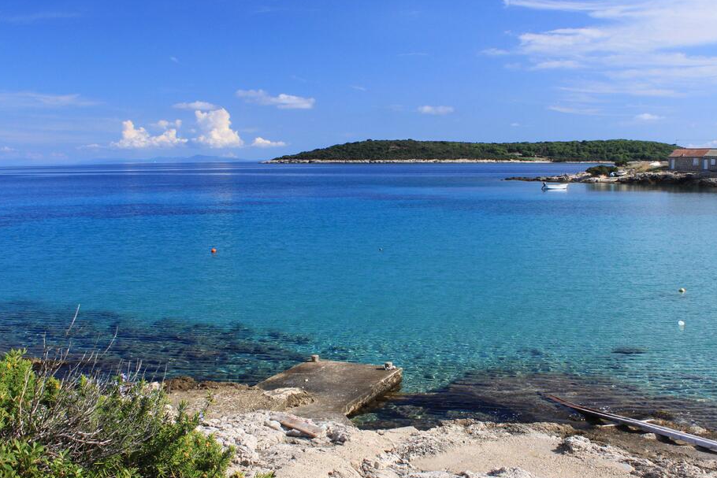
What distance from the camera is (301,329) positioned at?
66.2 feet

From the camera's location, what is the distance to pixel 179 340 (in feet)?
61.9

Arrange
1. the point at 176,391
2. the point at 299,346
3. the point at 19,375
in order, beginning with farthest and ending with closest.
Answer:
the point at 299,346 → the point at 176,391 → the point at 19,375

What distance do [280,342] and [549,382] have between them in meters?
8.10

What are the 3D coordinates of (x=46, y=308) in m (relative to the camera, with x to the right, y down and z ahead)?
(-11.48, 2.59, 23.07)

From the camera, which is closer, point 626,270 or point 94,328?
point 94,328

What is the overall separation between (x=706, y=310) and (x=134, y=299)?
21341 mm

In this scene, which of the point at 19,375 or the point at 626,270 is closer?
the point at 19,375

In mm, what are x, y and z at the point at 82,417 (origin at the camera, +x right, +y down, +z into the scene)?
(-2040, 1328, 4581)

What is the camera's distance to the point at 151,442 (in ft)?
15.7

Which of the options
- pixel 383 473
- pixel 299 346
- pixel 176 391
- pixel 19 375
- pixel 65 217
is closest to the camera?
pixel 19 375

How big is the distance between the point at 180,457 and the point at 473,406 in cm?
975

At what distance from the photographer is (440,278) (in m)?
28.1

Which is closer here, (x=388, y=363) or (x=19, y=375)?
(x=19, y=375)

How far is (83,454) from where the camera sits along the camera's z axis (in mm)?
4460

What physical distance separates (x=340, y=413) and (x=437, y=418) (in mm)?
2056

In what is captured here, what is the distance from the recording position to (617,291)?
24.6m

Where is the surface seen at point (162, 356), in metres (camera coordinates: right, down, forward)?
(-5.45, 3.29, 17.26)

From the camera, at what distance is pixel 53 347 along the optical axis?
17.3 metres

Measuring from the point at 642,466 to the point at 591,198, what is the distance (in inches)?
2836

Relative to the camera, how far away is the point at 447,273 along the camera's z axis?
2928 centimetres

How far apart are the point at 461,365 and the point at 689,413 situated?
557 cm

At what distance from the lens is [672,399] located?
531 inches
